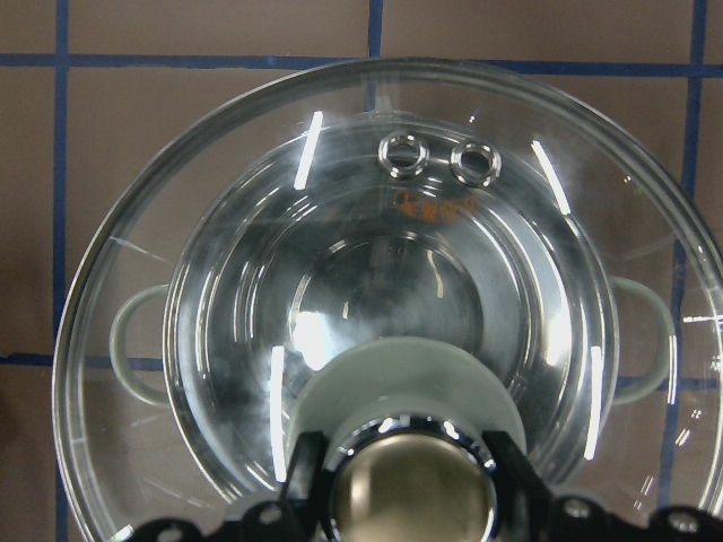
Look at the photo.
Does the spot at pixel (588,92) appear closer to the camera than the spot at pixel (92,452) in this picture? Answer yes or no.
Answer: no
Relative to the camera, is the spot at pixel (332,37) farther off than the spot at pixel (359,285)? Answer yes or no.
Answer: yes
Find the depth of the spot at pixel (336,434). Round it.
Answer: approx. 14 cm
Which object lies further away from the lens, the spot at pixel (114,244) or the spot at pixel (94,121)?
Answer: the spot at pixel (94,121)
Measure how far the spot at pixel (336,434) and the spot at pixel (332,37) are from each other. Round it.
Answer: approx. 34 cm
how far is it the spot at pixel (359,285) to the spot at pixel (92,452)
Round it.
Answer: approx. 14 cm
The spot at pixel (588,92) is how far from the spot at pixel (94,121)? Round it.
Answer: approx. 38 cm
